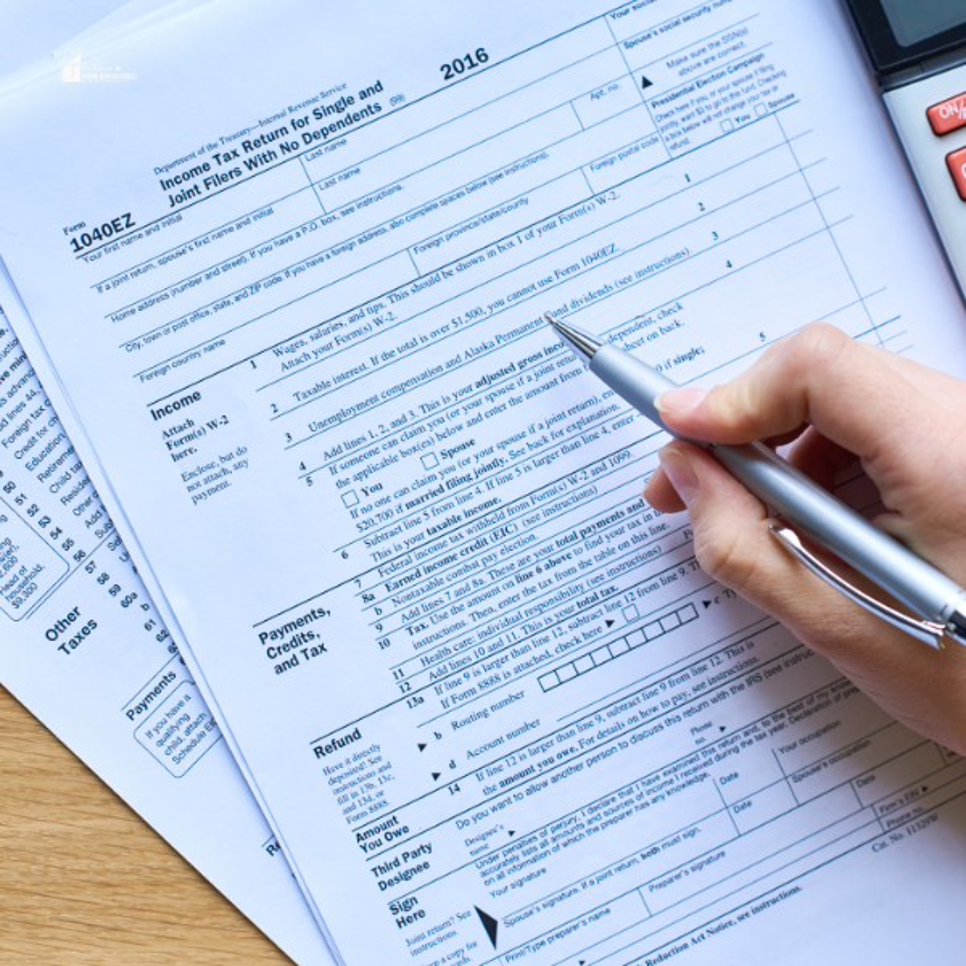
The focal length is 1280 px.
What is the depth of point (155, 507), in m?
0.29
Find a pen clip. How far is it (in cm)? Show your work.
Pixel: (857, 594)
Opposite edges: (768, 528), (942, 648)
Size in the image = √((942 - 768)² + (648 - 528)²) = 211 px
True size ≈ 4.1 cm
Distance from the camera = focal length · true size / size in the image = 1280 · 4.1 / 211 = 24.9 cm
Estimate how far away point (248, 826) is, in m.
0.29
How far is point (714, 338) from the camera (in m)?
0.29
